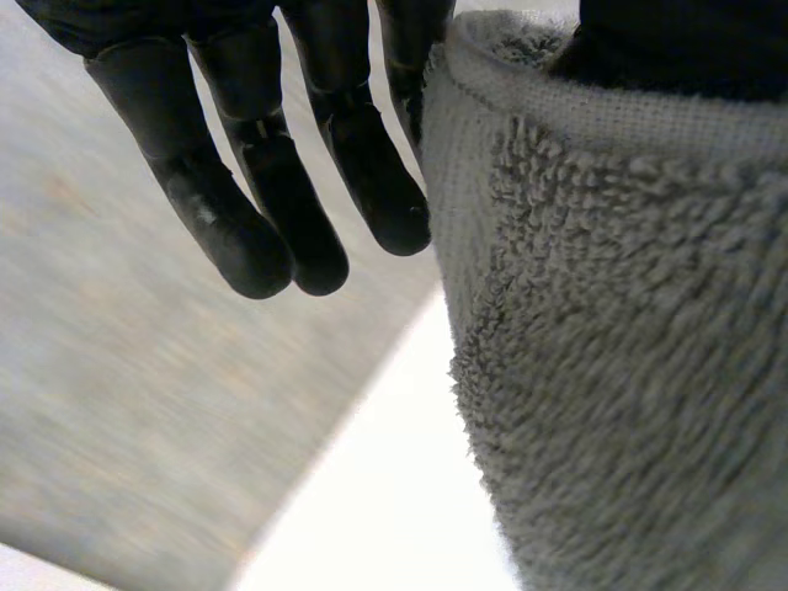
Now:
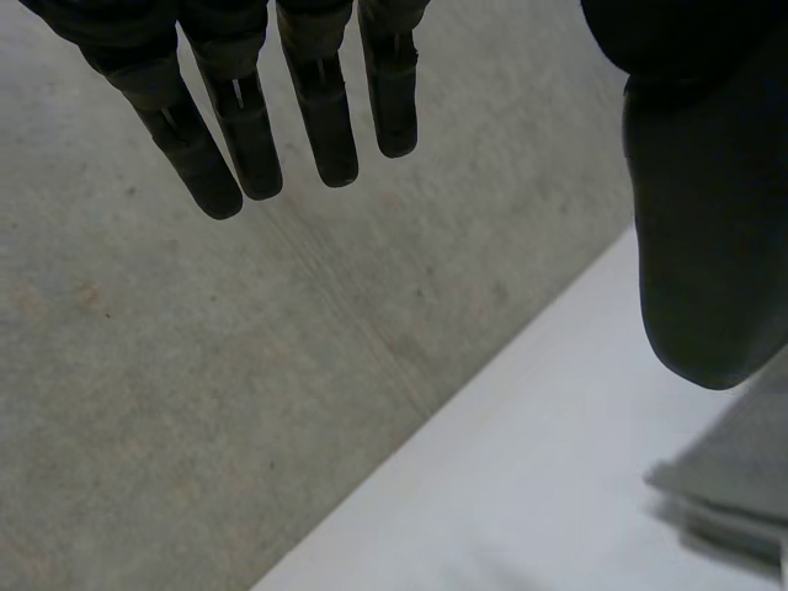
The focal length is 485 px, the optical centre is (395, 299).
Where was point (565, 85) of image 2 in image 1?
out of view
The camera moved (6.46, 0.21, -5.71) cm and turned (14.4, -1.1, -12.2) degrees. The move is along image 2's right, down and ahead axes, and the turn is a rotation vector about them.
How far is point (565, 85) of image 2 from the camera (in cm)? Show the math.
Match in image 1: out of view, so can't triangulate
Depth: about 68.1 cm
